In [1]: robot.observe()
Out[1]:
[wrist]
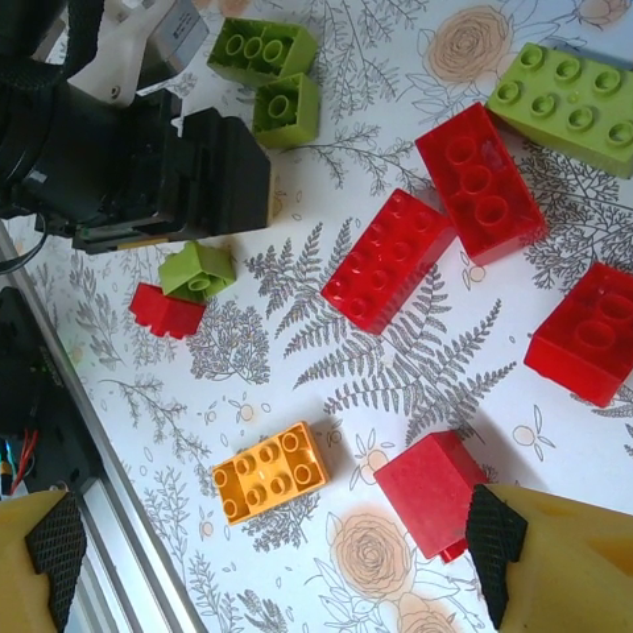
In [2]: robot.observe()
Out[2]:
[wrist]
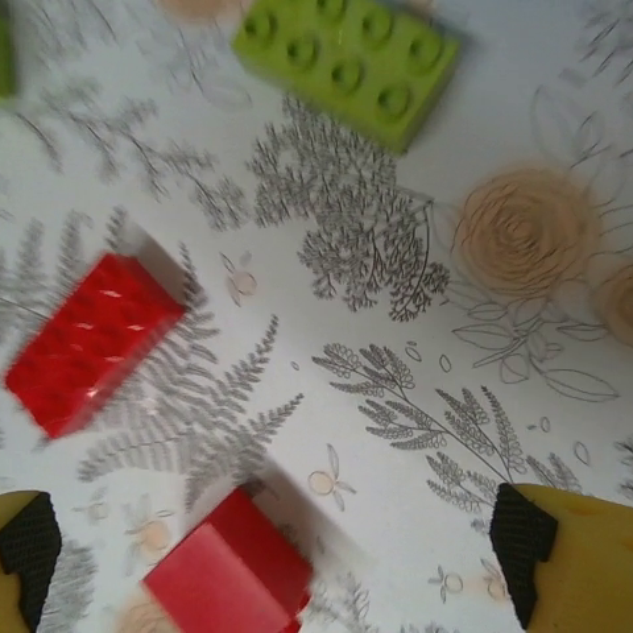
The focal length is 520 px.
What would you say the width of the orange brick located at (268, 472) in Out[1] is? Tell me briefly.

Best guess: 0.032 metres.

